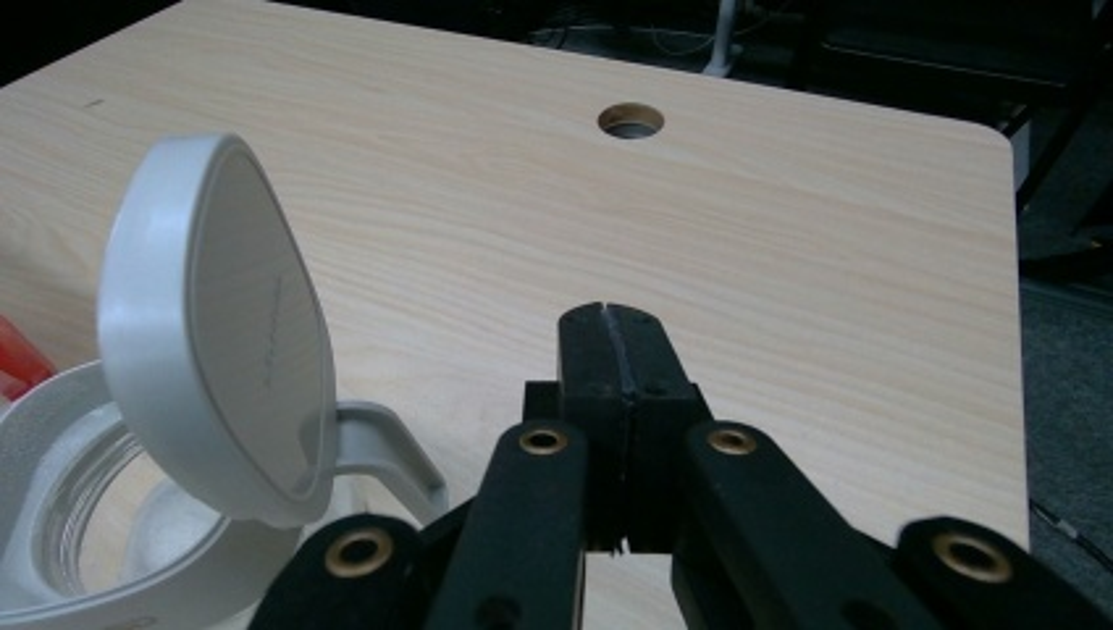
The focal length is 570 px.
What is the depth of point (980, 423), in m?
0.26
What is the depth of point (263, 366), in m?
0.12
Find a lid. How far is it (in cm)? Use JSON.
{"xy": [211, 321], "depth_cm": 9.5}
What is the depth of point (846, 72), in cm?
95.1
